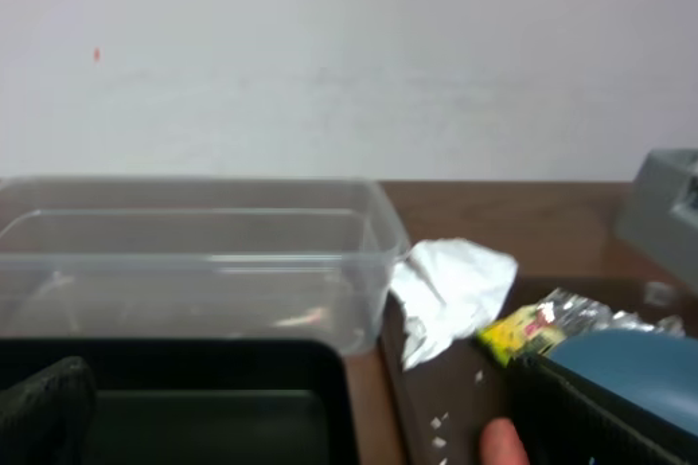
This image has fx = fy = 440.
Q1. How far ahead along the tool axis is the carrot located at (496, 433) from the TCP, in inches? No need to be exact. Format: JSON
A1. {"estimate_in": 4}

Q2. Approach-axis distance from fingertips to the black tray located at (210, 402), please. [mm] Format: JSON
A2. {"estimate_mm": 139}

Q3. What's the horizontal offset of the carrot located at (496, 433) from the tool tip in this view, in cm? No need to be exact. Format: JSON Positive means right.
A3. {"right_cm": 12}

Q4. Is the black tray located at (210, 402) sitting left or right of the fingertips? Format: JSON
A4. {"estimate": "left"}

